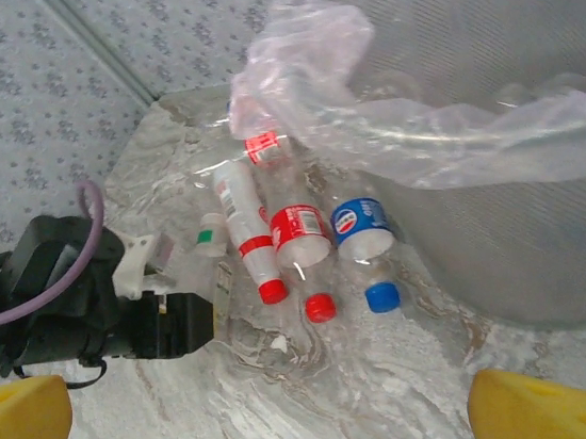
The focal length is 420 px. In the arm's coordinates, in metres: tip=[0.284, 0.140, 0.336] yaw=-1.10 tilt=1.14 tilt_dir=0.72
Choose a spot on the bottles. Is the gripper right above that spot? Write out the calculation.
Bottles: pixel (298, 233)
Where the gripper would land: below the image
Offset right in the image ≈ -0.095 m
Offset up in the image ≈ 0.241 m
Image right, in the arm's axes = (cos(yaw), sin(yaw)) = (cos(-1.10), sin(-1.10)) = (0.454, -0.891)
Image up, in the arm's axes = (-sin(yaw), cos(yaw)) = (0.891, 0.454)
Move = offset right * image right + offset up * image up = -0.095 * (0.454, -0.891) + 0.241 * (0.891, 0.454) = (0.172, 0.194) m
Goal = tip + move = (0.284, 0.140) + (0.172, 0.194) = (0.456, 0.334) m
Distance to move = sqrt(0.172^2 + 0.194^2) = 0.259 m
Lined up (within 0.02 m)? 0.259 >= 0.02, so no
